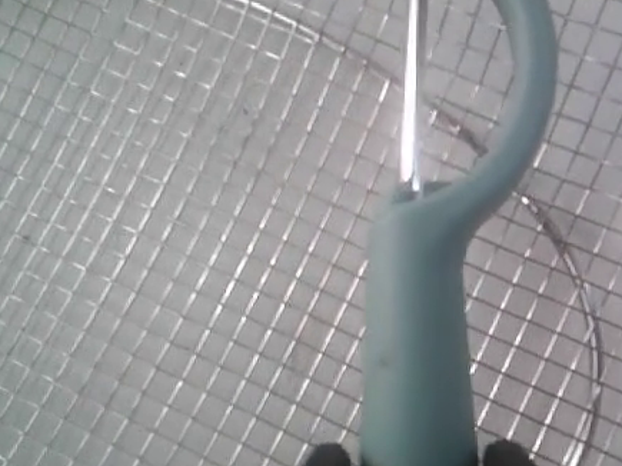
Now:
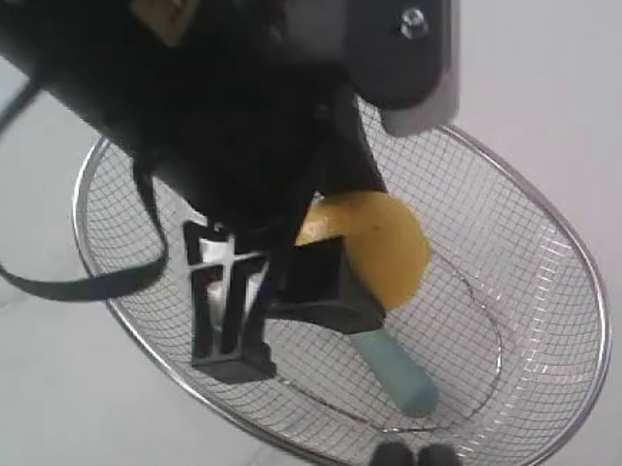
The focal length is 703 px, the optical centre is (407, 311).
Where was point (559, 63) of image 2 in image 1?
out of view
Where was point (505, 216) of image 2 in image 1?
out of view
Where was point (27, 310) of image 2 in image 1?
out of view
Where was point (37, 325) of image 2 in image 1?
out of view
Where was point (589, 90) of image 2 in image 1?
out of view
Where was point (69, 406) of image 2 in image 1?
out of view
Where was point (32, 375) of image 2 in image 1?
out of view
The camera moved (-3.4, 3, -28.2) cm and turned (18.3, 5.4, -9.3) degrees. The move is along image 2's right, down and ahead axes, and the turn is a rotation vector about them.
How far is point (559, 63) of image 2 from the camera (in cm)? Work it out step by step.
Match in image 1: out of view, so can't triangulate
Estimated depth: about 55.2 cm
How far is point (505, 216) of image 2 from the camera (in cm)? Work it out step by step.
Match in image 1: out of view, so can't triangulate
Estimated depth: about 45.8 cm
